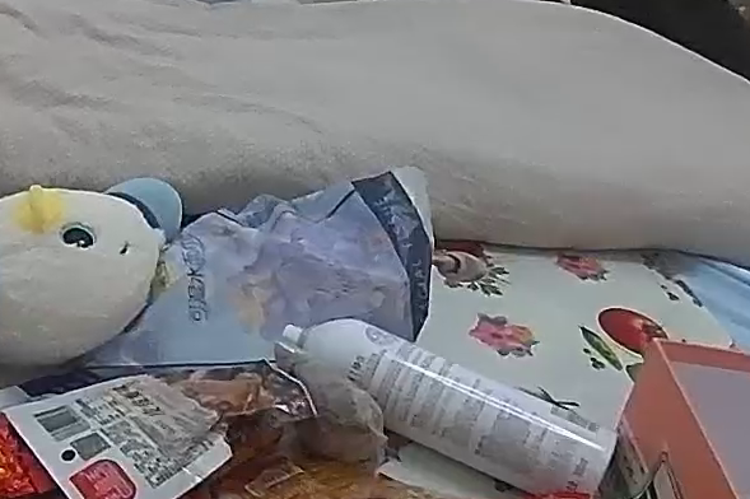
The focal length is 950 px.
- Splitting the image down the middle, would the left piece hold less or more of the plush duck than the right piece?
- More.
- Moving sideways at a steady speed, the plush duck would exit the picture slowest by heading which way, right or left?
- Right.
